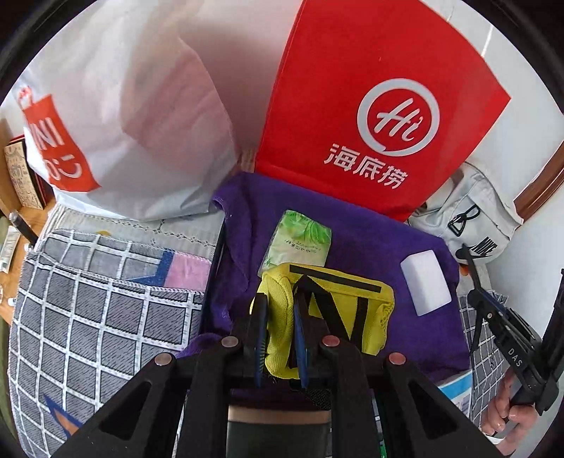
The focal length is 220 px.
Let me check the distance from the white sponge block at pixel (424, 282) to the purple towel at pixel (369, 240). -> About 9 cm
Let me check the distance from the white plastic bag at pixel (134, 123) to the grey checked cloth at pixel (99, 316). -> About 17 cm
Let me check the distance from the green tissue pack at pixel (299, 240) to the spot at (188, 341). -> About 14 cm
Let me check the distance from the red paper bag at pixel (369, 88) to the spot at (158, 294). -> About 26 cm
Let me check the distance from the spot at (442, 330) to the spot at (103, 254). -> About 43 cm
